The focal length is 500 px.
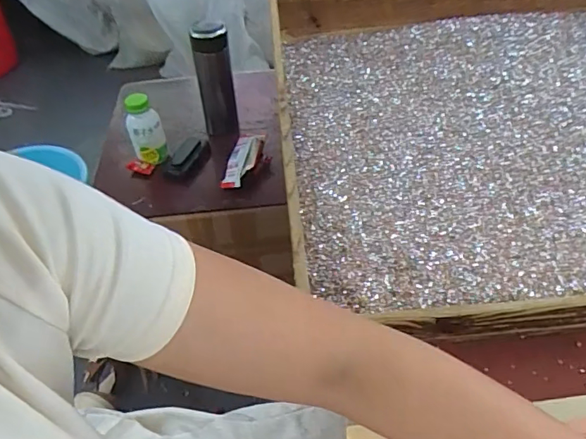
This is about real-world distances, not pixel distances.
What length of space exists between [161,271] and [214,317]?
42 millimetres

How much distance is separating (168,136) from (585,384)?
0.774m

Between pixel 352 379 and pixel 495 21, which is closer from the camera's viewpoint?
pixel 352 379

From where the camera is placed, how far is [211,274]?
30.9 centimetres

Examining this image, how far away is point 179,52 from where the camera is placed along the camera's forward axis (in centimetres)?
188.6

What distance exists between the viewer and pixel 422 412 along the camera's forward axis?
1.090 ft

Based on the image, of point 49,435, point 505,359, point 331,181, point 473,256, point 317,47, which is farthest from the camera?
point 317,47

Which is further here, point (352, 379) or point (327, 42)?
point (327, 42)

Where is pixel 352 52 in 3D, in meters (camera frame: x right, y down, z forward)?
(0.097, -0.274, 0.823)

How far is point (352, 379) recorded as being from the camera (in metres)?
0.338

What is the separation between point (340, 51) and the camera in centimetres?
82.3

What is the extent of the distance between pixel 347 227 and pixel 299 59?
37.2 cm

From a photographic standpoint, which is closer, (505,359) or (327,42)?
(505,359)

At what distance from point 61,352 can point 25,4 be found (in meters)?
2.069

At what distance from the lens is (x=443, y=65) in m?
0.773

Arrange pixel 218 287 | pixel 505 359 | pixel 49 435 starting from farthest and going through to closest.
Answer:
pixel 505 359, pixel 218 287, pixel 49 435

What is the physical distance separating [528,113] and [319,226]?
1.156 ft

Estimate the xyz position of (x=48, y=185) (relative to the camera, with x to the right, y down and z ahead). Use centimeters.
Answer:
(-12.0, -1.7, 24.7)

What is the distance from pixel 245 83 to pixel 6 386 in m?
0.973

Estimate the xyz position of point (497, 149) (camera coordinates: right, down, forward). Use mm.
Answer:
(260, -89, 642)

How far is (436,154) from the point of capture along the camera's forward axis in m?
0.642

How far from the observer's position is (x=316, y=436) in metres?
0.509

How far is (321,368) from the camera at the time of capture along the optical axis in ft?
1.090
